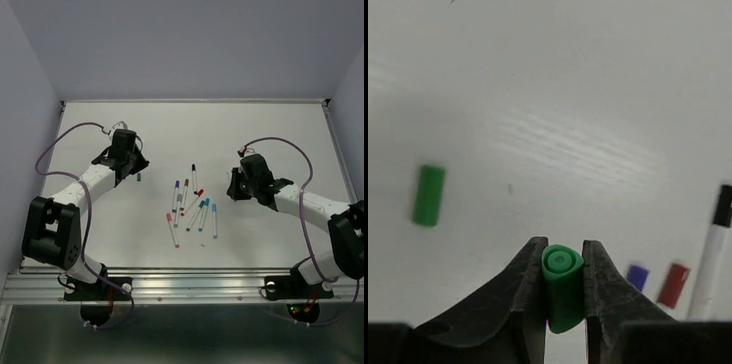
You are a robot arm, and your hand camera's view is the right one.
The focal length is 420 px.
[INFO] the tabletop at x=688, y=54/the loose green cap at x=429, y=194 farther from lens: The tabletop
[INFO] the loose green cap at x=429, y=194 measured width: 0.013 m
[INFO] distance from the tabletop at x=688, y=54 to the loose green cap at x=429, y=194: 0.183 m
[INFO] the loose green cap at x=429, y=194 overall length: 0.032 m
